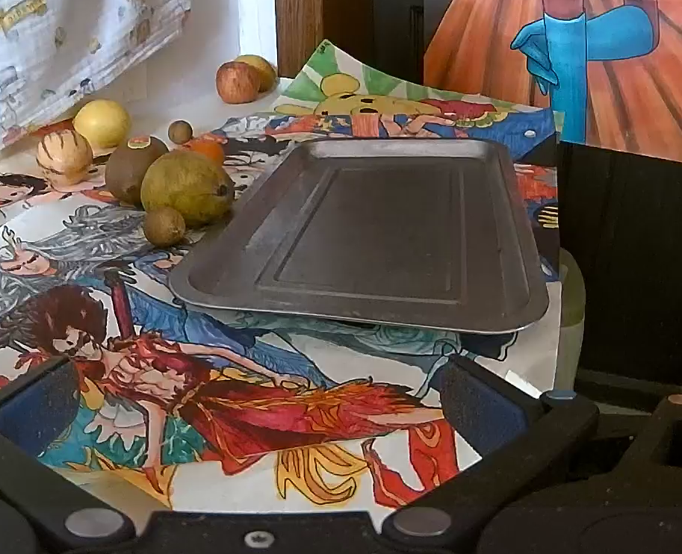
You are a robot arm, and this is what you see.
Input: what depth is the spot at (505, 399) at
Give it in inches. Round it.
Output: Along the camera's viewing axis, the spot at (505, 399) is 4 inches out.
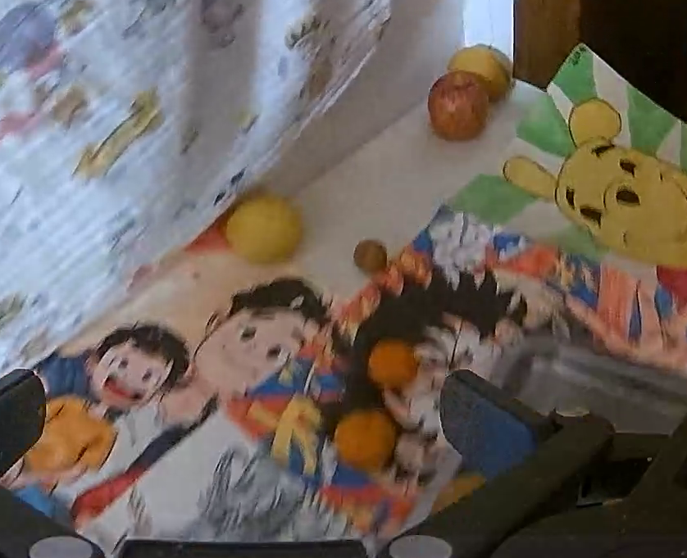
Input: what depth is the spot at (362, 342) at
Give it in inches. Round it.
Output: Along the camera's viewing axis, the spot at (362, 342) is 18 inches out.
